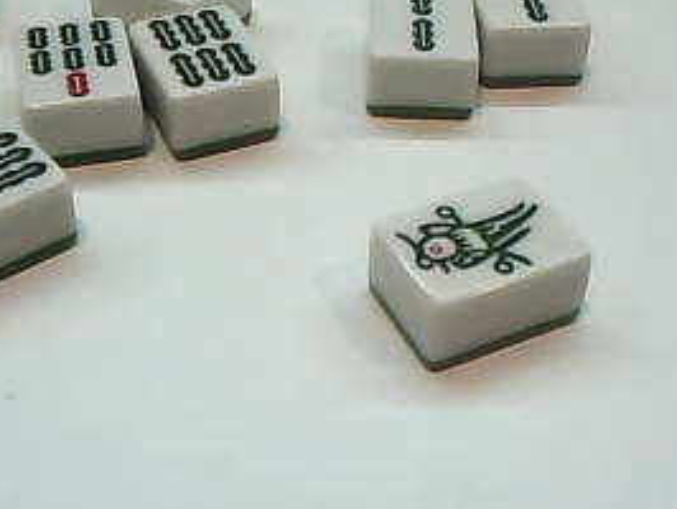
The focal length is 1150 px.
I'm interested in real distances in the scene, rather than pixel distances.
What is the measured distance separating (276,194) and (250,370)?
0.063m

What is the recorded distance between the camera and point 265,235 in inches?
11.92

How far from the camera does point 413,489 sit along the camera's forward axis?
0.247 m

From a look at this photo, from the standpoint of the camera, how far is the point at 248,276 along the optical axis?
29.2 centimetres

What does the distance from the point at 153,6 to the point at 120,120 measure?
56mm

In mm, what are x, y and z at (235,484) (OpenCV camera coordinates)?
(-22, 48, 246)

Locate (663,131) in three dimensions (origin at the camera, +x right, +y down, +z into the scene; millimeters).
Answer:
(96, -37, 342)

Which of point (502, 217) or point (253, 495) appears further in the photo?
point (502, 217)

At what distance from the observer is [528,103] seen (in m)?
0.351

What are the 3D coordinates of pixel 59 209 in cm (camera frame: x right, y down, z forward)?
(-6.9, -1.1, 28.7)

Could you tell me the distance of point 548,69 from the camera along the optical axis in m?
0.355

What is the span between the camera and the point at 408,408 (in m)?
0.262

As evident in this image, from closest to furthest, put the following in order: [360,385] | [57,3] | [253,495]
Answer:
[253,495] < [360,385] < [57,3]

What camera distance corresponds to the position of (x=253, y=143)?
13.07 inches

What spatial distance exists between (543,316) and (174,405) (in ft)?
0.290

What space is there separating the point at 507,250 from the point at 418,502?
0.062 metres

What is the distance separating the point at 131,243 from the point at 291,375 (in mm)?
62

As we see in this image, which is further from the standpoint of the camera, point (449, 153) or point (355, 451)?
point (449, 153)

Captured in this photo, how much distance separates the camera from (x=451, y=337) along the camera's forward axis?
26.5 cm

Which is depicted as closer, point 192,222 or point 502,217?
point 502,217

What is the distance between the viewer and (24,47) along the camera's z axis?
0.327m

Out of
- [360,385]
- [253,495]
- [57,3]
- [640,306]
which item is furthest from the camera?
[57,3]

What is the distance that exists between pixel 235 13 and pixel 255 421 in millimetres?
162
